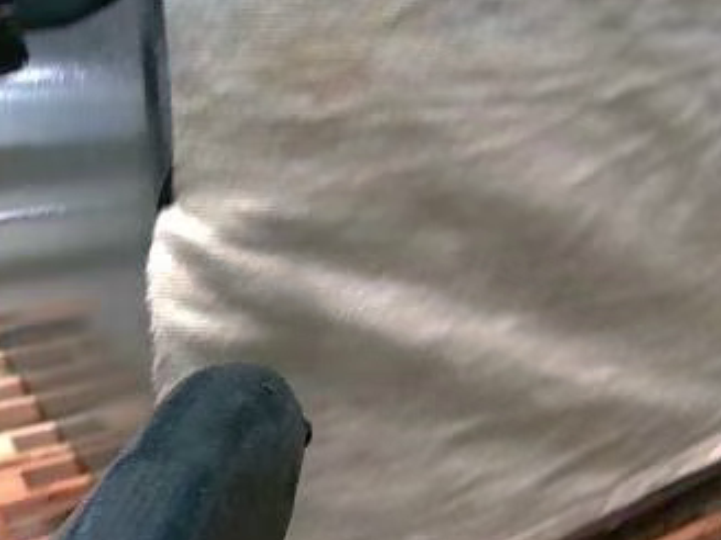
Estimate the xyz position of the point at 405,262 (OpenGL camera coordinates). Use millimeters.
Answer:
(15, 2, -305)

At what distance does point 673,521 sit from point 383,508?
20.5cm

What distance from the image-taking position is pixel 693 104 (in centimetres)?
35.6

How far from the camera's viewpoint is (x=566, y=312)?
35.3cm

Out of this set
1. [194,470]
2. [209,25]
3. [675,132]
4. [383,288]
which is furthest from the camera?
[675,132]

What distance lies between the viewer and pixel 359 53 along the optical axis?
27.7 centimetres

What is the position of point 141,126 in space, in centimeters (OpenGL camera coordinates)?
(-7.0, 4.6, -29.5)

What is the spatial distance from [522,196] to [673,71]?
0.283 feet

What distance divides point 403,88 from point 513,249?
0.255 ft

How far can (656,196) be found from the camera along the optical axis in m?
0.359

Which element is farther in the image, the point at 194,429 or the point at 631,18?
the point at 631,18

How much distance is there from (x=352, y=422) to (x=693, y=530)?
0.233 m

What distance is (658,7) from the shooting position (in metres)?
0.331

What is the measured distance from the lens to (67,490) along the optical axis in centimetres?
47.4

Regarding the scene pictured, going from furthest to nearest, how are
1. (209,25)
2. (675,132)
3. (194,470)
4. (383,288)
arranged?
(675,132) → (383,288) → (209,25) → (194,470)

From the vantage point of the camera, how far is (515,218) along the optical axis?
1.061 feet

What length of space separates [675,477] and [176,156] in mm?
301

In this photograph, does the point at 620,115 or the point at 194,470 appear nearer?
the point at 194,470

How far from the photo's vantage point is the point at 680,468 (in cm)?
43.0

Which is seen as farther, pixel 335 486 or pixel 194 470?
pixel 335 486

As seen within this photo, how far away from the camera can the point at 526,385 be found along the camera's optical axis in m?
0.351

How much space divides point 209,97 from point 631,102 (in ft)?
0.542

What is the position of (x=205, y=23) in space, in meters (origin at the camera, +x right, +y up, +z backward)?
(-0.044, 0.070, -0.263)
